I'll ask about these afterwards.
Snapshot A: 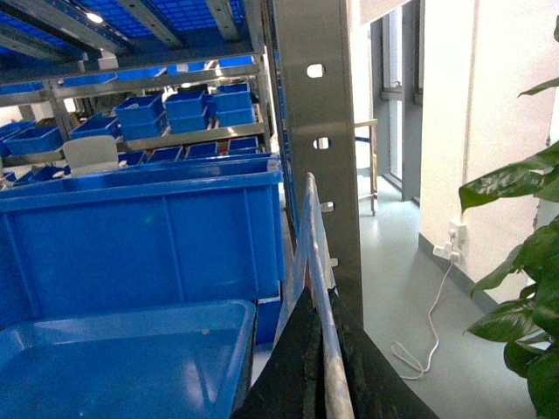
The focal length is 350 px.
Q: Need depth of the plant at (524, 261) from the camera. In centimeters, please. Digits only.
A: 85.9
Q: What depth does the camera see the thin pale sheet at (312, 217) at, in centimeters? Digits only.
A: 12.7
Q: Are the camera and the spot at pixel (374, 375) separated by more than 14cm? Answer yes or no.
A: No
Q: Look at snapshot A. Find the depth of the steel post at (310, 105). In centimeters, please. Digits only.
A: 25.1
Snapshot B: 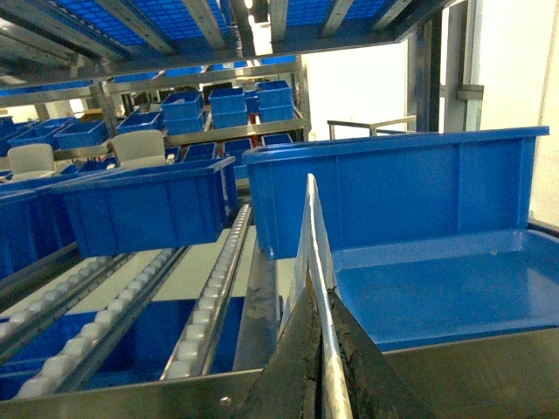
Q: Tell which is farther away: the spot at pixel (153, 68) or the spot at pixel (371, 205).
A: spot at pixel (153, 68)
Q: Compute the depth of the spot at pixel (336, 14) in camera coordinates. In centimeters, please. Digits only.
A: 84.5
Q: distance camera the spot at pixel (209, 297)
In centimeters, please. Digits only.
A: 52.5
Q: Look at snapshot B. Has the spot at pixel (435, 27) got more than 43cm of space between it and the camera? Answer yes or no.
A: Yes
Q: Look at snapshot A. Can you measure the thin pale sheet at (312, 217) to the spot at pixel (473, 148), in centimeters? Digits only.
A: 152.8
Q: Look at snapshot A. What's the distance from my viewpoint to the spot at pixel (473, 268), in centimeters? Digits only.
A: 164.4
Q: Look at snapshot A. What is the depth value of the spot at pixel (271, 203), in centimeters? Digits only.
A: 44.5
